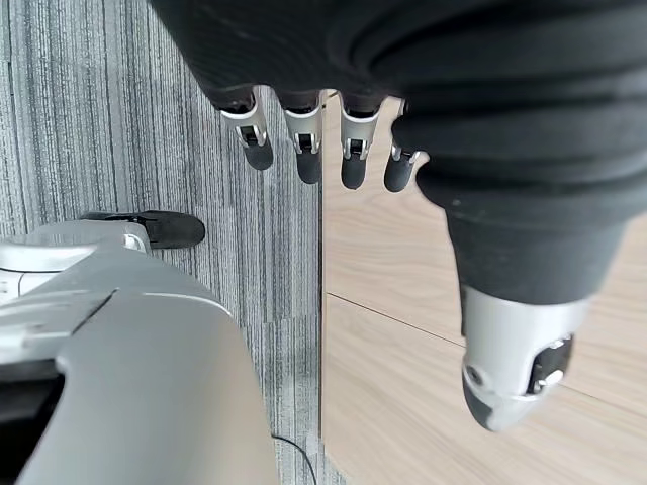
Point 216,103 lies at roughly 12.0 cm from the camera.
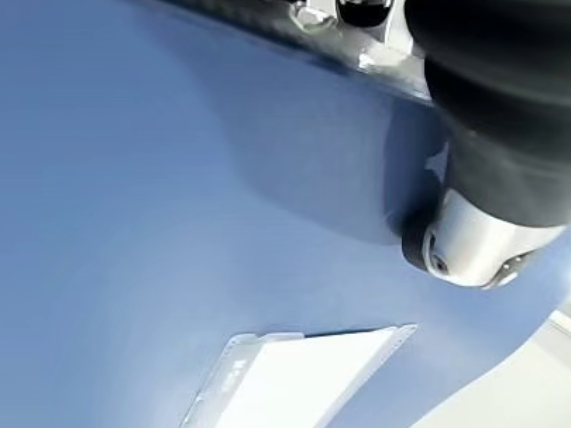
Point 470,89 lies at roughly 7.2 cm from the camera.
